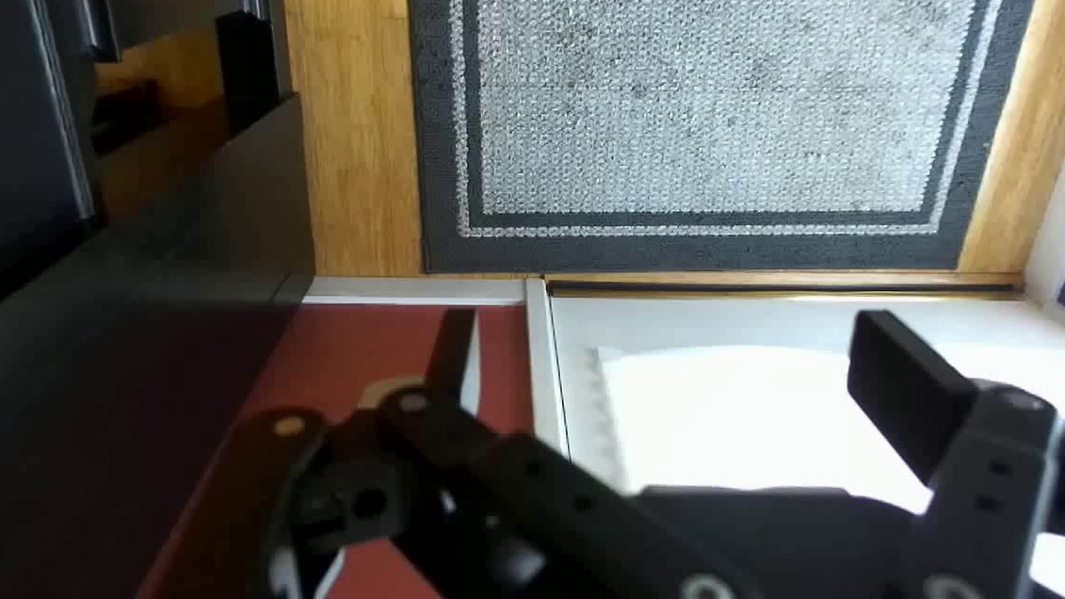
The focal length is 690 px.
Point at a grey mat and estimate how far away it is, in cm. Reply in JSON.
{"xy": [709, 81], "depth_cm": 123.4}
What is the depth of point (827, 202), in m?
1.344
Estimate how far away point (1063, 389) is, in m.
1.171
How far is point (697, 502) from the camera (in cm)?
9.6
